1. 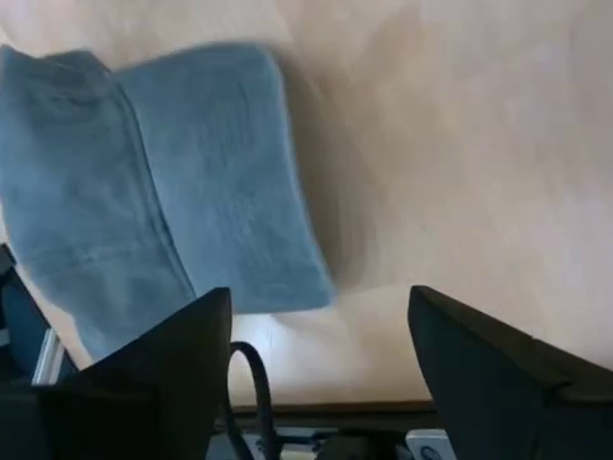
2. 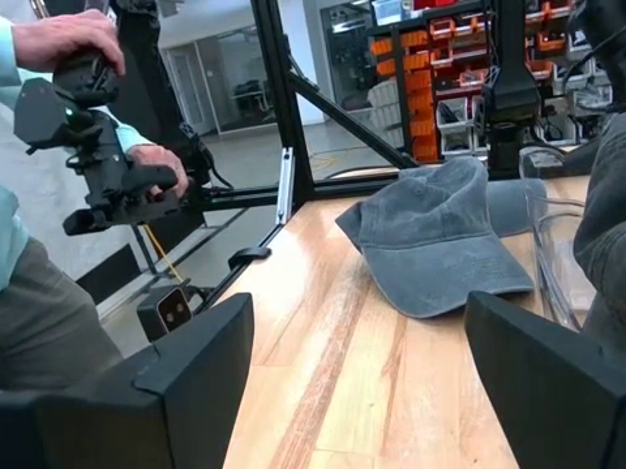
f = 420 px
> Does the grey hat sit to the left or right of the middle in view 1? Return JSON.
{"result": "left"}
